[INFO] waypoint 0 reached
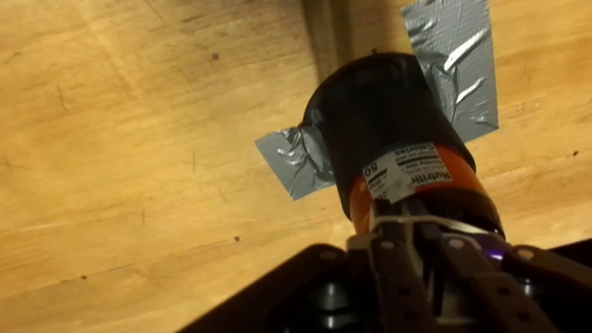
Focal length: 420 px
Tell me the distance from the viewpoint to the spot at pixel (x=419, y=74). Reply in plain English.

25.6cm or so.

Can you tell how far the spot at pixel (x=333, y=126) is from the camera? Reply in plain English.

The camera is 24.6cm from the spot at pixel (x=333, y=126).

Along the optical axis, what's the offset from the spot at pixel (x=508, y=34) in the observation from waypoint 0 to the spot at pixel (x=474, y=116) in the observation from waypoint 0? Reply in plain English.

I'd say 4.3cm.

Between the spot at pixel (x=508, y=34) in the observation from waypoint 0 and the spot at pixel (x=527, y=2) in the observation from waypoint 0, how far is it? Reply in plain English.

It's about 2.0cm.

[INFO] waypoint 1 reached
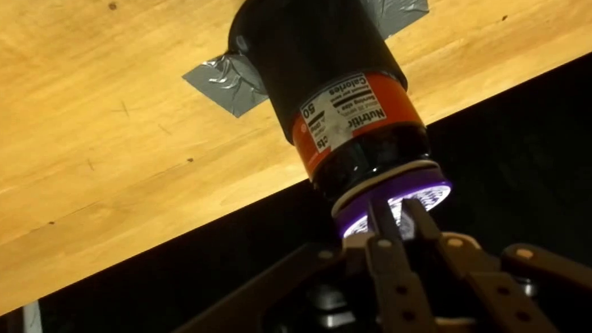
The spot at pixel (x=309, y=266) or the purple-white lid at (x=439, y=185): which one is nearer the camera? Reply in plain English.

The spot at pixel (x=309, y=266) is closer.

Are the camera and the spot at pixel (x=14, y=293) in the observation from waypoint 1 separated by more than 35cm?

Yes

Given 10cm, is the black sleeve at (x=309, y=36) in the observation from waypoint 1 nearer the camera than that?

No

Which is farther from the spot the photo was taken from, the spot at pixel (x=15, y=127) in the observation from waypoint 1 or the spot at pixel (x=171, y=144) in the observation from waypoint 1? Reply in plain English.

It would be the spot at pixel (x=171, y=144) in the observation from waypoint 1.

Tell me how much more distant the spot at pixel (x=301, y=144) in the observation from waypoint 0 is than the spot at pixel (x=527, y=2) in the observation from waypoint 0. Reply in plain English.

It's 5.6cm farther away.

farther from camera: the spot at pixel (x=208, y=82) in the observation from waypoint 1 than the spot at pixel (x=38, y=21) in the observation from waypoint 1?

Yes

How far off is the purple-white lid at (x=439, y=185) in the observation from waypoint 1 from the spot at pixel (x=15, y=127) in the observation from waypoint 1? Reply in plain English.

Around 25.1cm, point to point.

